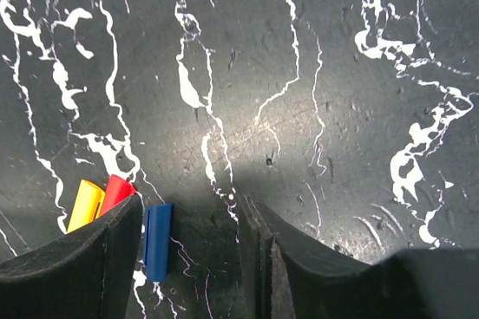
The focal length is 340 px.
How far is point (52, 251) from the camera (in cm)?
8.2
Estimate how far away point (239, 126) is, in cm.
18.7
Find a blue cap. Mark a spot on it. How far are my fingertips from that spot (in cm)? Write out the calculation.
Where the fingertips would meet: pixel (189, 202), depth ≈ 14.9 cm
Blue cap: pixel (158, 216), depth ≈ 18.1 cm
Forward = object depth - fingertip depth = 18.1 - 14.9 = 3.2 cm
Right of the fingertips ≈ -1.8 cm
Down from the fingertips ≈ 1.1 cm
Straight-line distance = √(forward² + right² + down²) = √(3.2² + (-1.8)² + 1.1²) = 3.8 cm
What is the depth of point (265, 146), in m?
0.186
